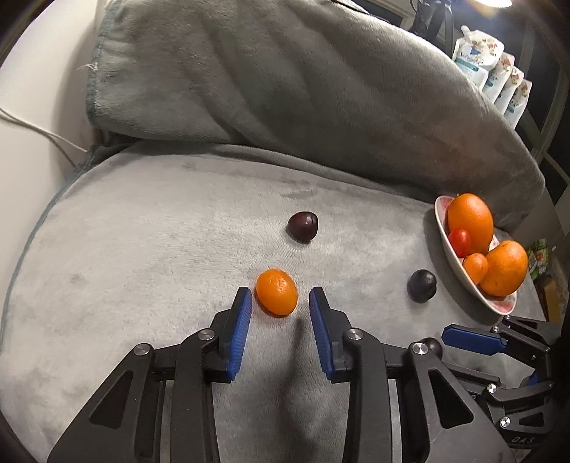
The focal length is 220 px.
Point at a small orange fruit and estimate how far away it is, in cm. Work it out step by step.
Location: (276, 290)
Opposite edges: (262, 273), (292, 311)
Apparent size = sqrt((292 - 262)**2 + (311 - 273)**2) = 48 px
Real size ~ 2.9 cm
Distance from the camera = focal length * real size / apparent size = 220 * 2.9 / 48 = 13.3 cm
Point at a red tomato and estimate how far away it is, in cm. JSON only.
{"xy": [460, 238], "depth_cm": 17.9}
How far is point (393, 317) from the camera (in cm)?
14.2
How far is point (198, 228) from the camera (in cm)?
15.5
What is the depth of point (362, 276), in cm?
16.0
